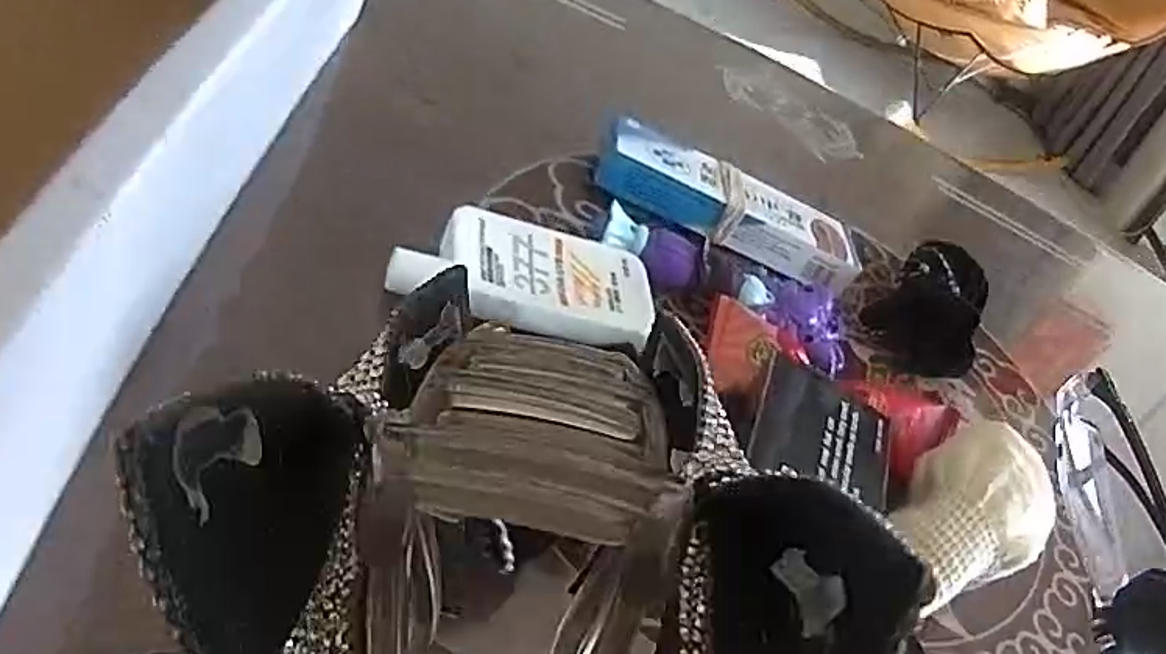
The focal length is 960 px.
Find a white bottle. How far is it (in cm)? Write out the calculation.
Pixel: (549, 276)
Endpoints: (440, 252), (654, 312)
Span in the image = sqrt((654 - 440)^2 + (312 - 252)^2) = 222 px
Physical span: about 9.1 cm
Depth = focal length * physical span / span in the image = 960 * 9.1 / 222 = 39.4 cm
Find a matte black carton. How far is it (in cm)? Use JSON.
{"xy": [822, 430], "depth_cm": 34.9}
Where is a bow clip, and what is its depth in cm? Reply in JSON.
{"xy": [518, 497], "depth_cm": 9.5}
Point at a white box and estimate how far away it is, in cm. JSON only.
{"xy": [189, 108], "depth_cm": 23.3}
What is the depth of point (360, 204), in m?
0.396
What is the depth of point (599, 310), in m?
0.379
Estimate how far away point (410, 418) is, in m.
0.100
